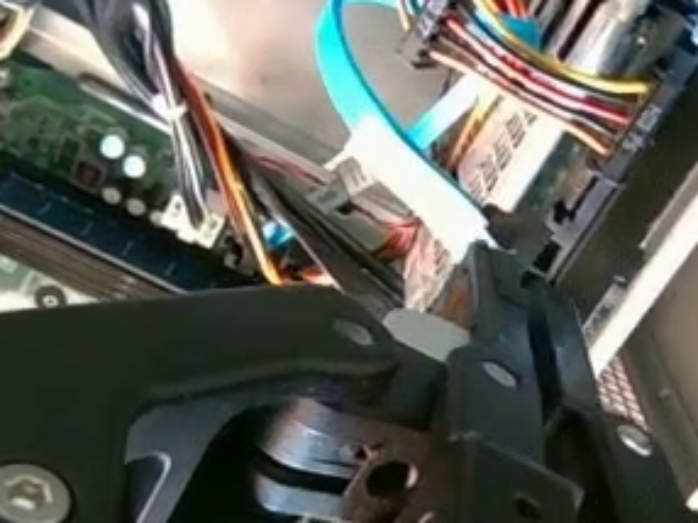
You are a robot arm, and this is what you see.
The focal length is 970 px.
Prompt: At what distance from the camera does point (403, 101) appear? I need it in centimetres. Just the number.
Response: 36.3

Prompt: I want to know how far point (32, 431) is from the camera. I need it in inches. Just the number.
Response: 3.1

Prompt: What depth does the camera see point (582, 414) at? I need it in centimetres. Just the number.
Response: 12.3

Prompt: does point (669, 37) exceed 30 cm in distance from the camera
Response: nope

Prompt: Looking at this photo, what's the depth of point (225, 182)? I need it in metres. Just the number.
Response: 0.304

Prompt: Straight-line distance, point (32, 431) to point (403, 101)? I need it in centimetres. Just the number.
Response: 29.6

